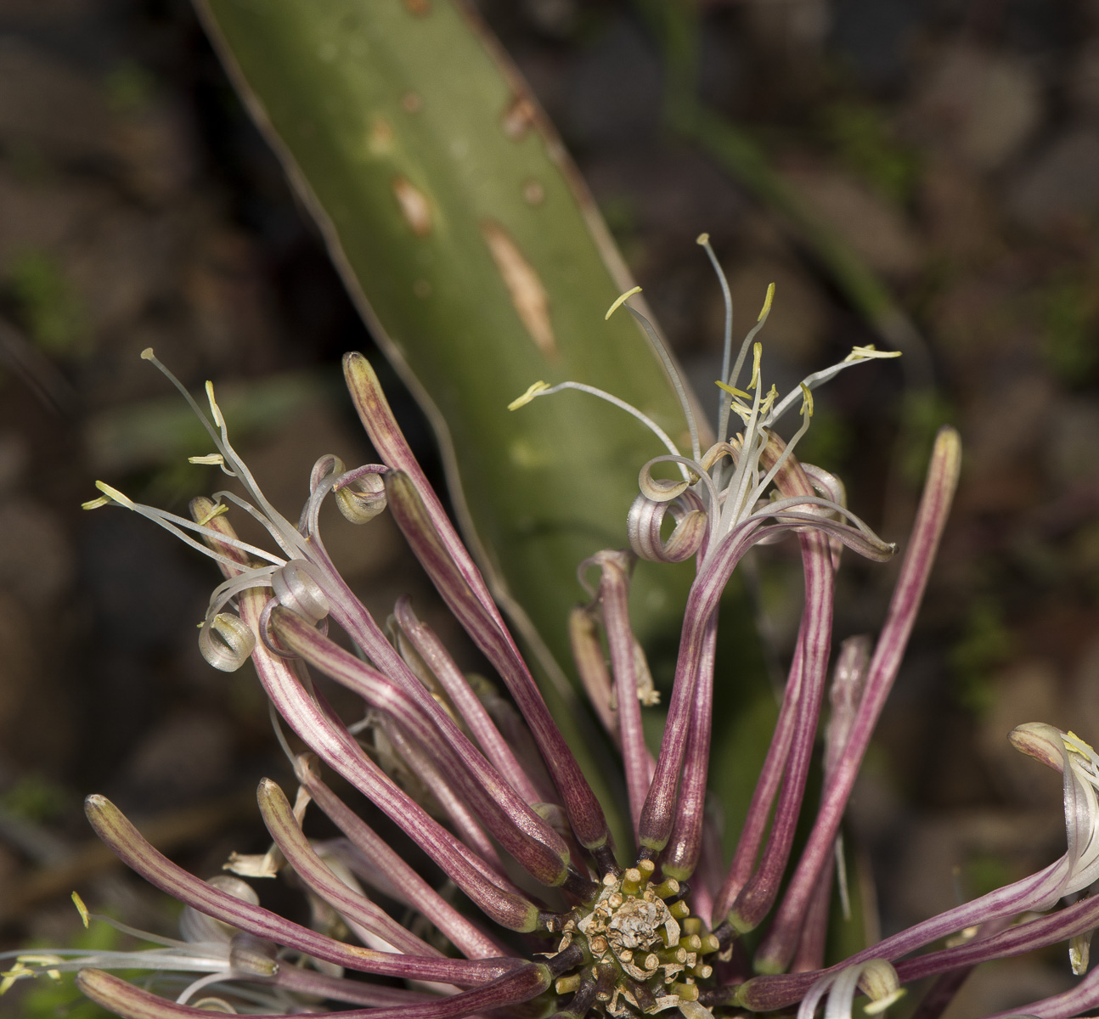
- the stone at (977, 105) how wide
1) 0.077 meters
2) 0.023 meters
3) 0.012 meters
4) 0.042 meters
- 2)
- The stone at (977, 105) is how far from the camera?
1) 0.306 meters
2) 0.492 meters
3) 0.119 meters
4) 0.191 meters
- 1)
